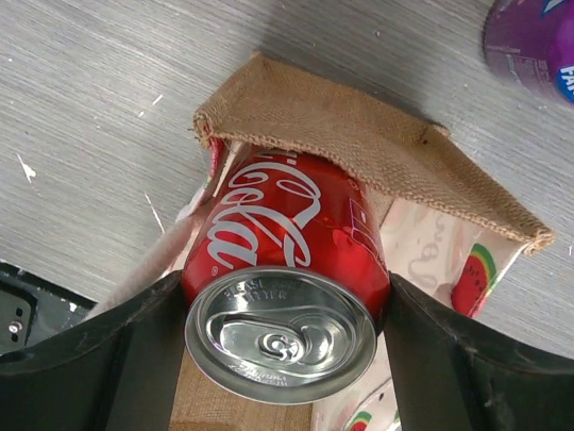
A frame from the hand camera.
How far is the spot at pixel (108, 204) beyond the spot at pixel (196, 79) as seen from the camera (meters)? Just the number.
0.049
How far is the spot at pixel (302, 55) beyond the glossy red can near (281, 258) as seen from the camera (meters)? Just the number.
0.164
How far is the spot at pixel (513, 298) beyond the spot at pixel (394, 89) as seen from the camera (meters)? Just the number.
0.053
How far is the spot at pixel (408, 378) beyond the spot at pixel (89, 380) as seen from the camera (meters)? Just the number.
0.038
